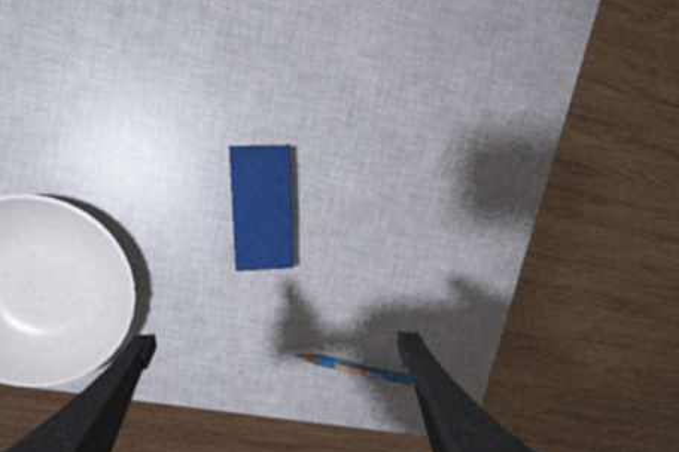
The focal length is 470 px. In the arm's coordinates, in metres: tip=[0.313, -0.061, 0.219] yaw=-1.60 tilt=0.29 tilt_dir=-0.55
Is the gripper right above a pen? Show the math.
Pen: pixel (358, 369)
Spot straight below the gripper: (252, 250)
Offset right in the picture ≈ 0.096 m
Offset up in the picture ≈ -0.119 m
Picture right, in the arm's axes = (cos(yaw), sin(yaw)) = (cos(-1.60), sin(-1.60)) = (-0.029, -1.000)
Picture up, in the arm's axes = (-sin(yaw), cos(yaw)) = (1.000, -0.029)
Move = offset right * picture right + offset up * picture up = 0.096 * (-0.029, -1.000) + (-0.119) * (1.000, -0.029) = (-0.122, -0.093) m
Target = tip + move = (0.313, -0.061) + (-0.122, -0.093) = (0.191, -0.154) m
Distance to move = sqrt((-0.122)^2 + (-0.093)^2) = 0.153 m
Lined up (within 0.02 m)? 0.153 >= 0.02, so no
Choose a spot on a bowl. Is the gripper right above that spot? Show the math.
Bowl: pixel (27, 290)
Spot straight below the gripper: (252, 250)
Offset right in the picture ≈ -0.186 m
Offset up in the picture ≈ -0.031 m
Picture right, in the arm's axes = (cos(yaw), sin(yaw)) = (cos(-1.60), sin(-1.60)) = (-0.029, -1.000)
Picture up, in the arm's axes = (-sin(yaw), cos(yaw)) = (1.000, -0.029)
Move = offset right * picture right + offset up * picture up = -0.186 * (-0.029, -1.000) + (-0.031) * (1.000, -0.029) = (-0.026, 0.187) m
Target = tip + move = (0.313, -0.061) + (-0.026, 0.187) = (0.287, 0.126) m
Distance to move = sqrt((-0.026)^2 + 0.187^2) = 0.189 m
Lined up (within 0.02 m)? 0.189 >= 0.02, so no
